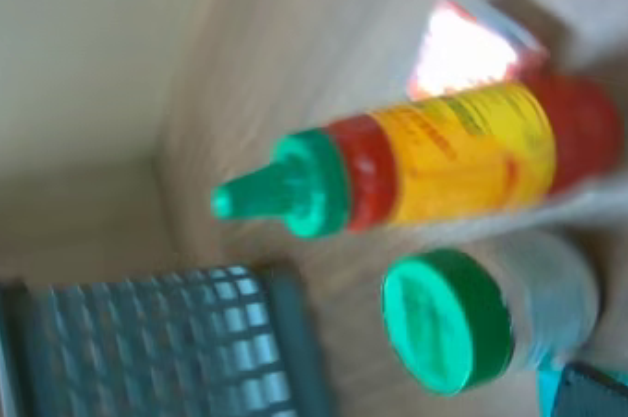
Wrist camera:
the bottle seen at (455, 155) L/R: right
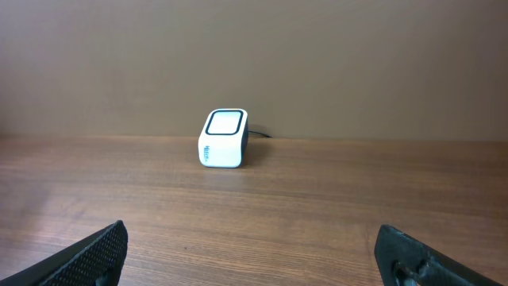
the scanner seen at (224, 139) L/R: left
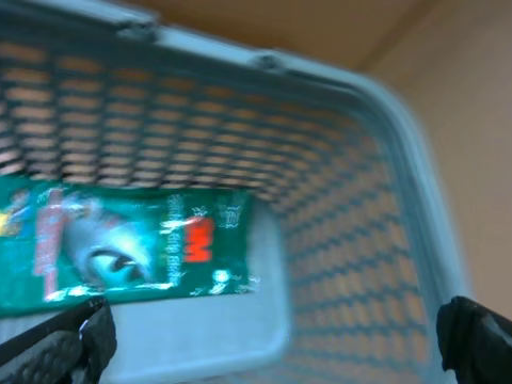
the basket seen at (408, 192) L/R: right
